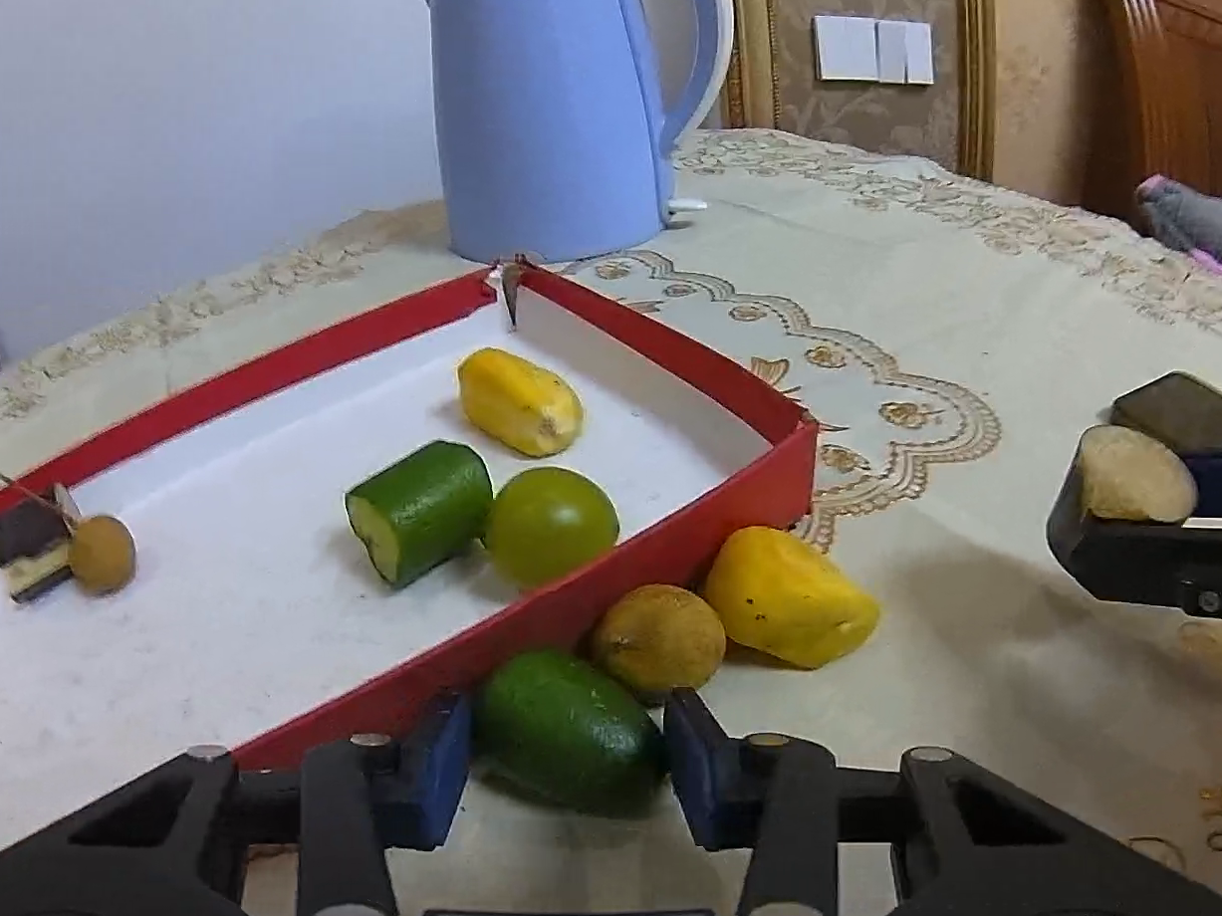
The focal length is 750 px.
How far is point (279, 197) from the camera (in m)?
1.006
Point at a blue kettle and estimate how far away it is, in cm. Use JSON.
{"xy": [568, 81], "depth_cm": 38.4}
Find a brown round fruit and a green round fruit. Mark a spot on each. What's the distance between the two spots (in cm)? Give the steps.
Brown round fruit: at (658, 641), depth ≈ 16.9 cm
Green round fruit: at (553, 525), depth ≈ 19.6 cm
Gap in the image plane ≈ 3.6 cm
Depth gap = 19.6 - 16.9 = 2.7 cm
Distance = √(gap in the image plane² + depth gap²) = √(3.6² + 2.7²) = 4.5 cm
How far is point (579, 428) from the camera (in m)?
0.266
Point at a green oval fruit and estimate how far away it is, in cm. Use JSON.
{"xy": [568, 747], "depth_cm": 13.8}
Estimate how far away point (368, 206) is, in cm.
105.9
